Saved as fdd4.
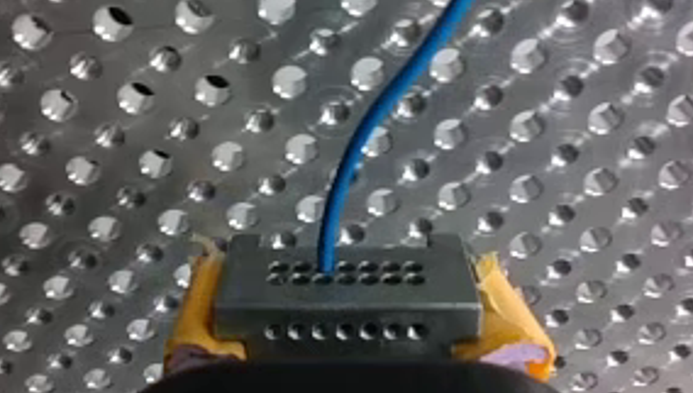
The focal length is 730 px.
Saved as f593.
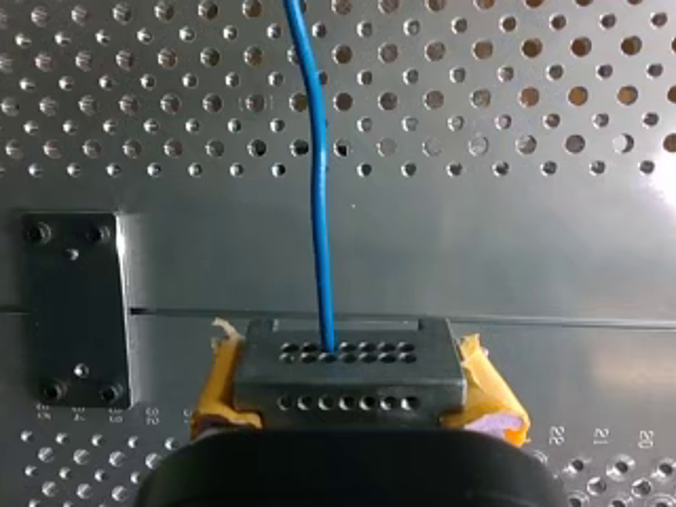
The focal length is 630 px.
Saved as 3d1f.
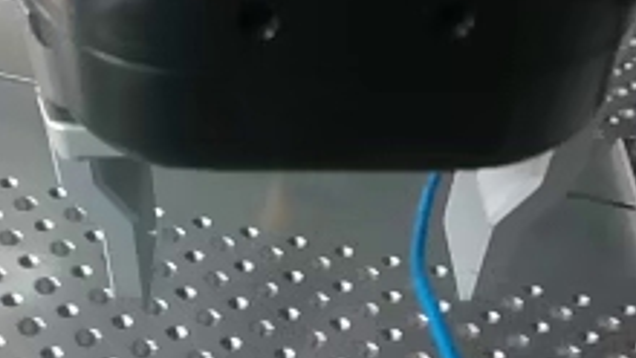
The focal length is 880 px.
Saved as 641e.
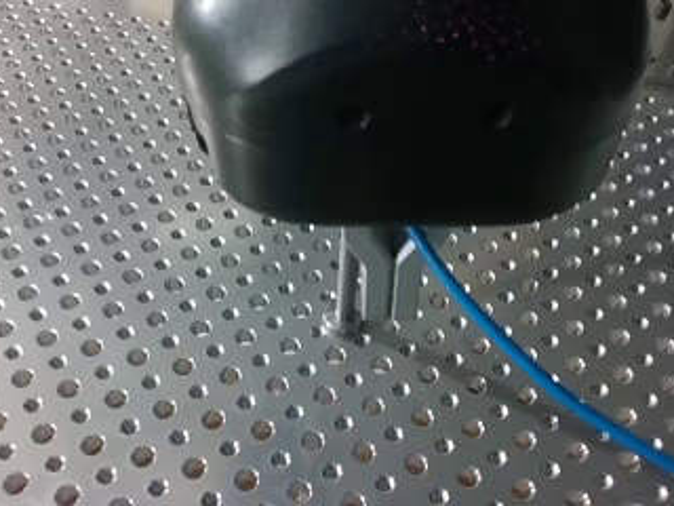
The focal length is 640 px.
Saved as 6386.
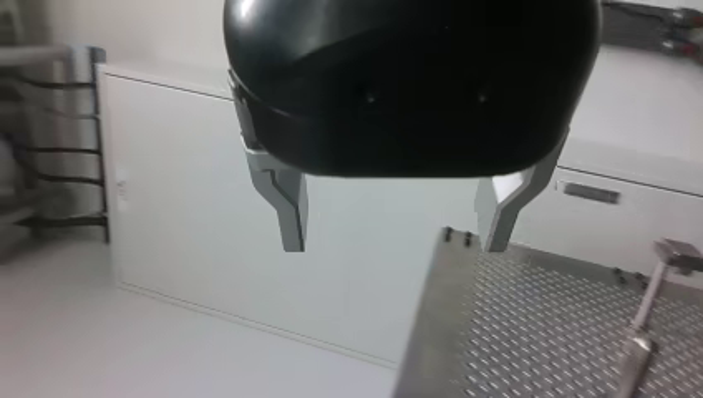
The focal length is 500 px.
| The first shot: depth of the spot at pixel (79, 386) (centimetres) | 24.8 |
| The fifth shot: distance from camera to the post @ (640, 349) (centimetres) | 27.3 |
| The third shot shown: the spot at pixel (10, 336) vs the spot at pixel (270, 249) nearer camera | spot at pixel (10, 336) |
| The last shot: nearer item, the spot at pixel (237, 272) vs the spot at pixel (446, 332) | spot at pixel (446, 332) |
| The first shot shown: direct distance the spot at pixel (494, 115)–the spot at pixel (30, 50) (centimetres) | 11.8 |
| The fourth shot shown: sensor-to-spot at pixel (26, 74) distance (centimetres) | 39.6 |
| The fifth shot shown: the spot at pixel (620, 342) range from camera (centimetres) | 56.1 |
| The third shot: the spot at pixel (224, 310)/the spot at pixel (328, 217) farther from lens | spot at pixel (328, 217) |
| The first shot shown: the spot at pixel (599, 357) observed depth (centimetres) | 24.3 |
